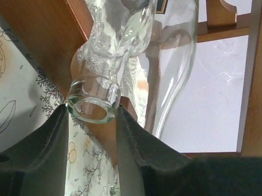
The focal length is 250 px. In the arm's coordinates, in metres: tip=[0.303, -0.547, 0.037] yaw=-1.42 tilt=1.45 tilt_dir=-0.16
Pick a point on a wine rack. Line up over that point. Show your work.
Wine rack: at (43, 15)
Where the gripper would land: (94, 110)
Gap right in the image ≈ -0.053 m
Gap up in the image ≈ 0.034 m
Image right, in the arm's axes = (cos(yaw), sin(yaw)) = (cos(-1.42), sin(-1.42)) = (0.150, -0.989)
Image up, in the arm's axes = (-sin(yaw), cos(yaw)) = (0.989, 0.150)
Move = gap right · image right + gap up · image up = -0.053 · (0.150, -0.989) + 0.034 · (0.989, 0.150) = (0.026, 0.058) m
New position = tip + move = (0.303, -0.547) + (0.026, 0.058) = (0.329, -0.489) m
Distance to move = √(0.026² + 0.058²) = 0.064 m
Lined up before the move (within 0.02 m)? 0.064 ≥ 0.02, so no
